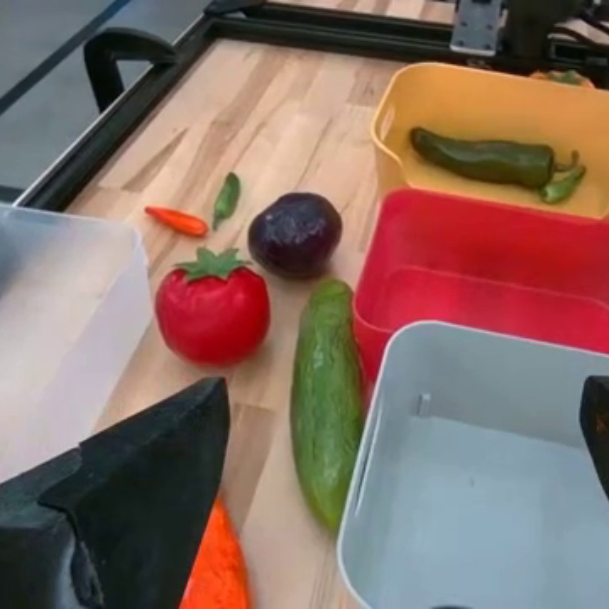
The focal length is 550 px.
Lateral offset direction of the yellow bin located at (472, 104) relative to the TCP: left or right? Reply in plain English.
Right, no doubt.

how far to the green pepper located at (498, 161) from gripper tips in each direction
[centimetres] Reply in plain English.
11.0cm right, 1.6cm up and 38.6cm forward to get there.

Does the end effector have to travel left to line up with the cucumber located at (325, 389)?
Yes

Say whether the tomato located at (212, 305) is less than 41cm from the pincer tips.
Yes

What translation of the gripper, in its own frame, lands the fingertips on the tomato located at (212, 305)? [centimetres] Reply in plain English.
The TCP reaches the tomato located at (212, 305) after a tool-frame translation of 9.2cm left, 4.7cm down and 19.5cm forward.

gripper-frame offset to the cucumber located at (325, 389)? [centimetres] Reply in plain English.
In the end effector's own frame, reaching the cucumber located at (325, 389) takes a move of 2.7cm left, 8.6cm down and 16.8cm forward.

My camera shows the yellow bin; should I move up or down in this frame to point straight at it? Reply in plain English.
Up, as the camera sees it.

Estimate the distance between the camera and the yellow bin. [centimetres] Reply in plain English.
About 48.5cm from the camera.

